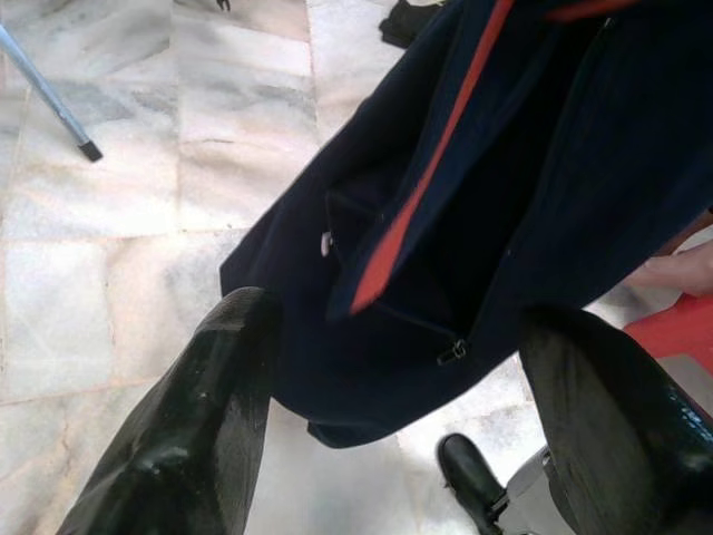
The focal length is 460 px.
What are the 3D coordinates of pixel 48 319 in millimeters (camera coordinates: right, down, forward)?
(-484, 80, 698)

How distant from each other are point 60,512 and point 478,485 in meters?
0.58

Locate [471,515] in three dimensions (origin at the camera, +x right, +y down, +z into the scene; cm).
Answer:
(16.6, 36.9, 67.2)

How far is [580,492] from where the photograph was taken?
0.249ft

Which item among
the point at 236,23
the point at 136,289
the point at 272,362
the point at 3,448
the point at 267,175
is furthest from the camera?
the point at 236,23

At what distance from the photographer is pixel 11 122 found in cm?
82.4

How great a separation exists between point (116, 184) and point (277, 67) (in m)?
0.44

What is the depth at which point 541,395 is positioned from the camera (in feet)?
0.30

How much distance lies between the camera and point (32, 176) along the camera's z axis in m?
0.79

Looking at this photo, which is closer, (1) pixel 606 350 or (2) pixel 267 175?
(1) pixel 606 350

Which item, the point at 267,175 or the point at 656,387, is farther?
the point at 267,175

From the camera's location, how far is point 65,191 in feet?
2.59

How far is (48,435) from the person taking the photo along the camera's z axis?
636 millimetres

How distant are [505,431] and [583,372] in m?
0.76

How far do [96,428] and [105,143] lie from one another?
0.52 m

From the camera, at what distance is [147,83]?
0.92 meters

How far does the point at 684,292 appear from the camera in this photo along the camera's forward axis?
0.85m

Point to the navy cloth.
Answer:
[501, 202]
